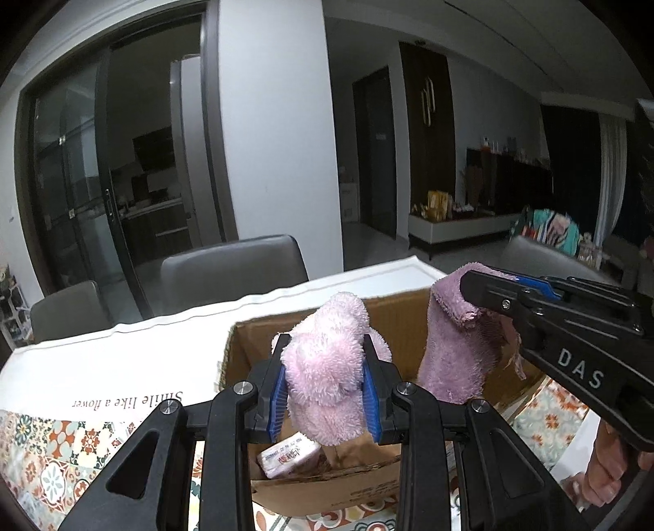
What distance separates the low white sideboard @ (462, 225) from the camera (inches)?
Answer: 86.9in
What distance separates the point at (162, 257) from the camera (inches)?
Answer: 111.2in
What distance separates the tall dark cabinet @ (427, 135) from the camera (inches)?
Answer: 82.4in
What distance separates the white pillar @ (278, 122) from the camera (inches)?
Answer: 42.6in
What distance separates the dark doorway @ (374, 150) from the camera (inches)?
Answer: 111.8in
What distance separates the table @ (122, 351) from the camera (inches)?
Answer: 15.1in
